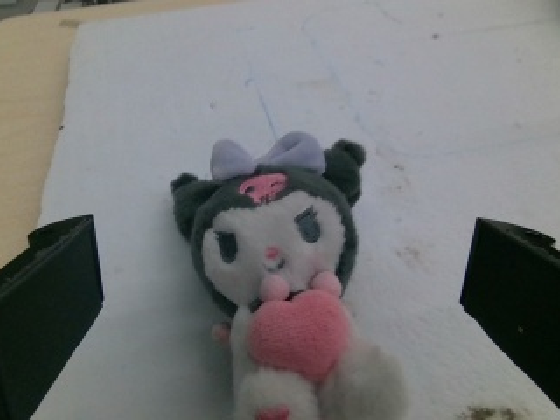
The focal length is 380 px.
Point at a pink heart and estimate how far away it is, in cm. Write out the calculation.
Pixel: (298, 335)
Opposite edges: (254, 315), (347, 345)
Apparent size = √((347 - 254)² + (345 - 315)²) = 98 px
Physical size ≈ 2.7 cm
Depth = focal length × physical size / apparent size = 380 × 2.7 / 98 = 10.5 cm
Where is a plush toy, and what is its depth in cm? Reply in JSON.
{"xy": [265, 221], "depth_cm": 12.8}
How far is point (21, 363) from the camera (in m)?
0.061
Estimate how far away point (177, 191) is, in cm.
17.8
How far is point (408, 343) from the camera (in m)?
0.154
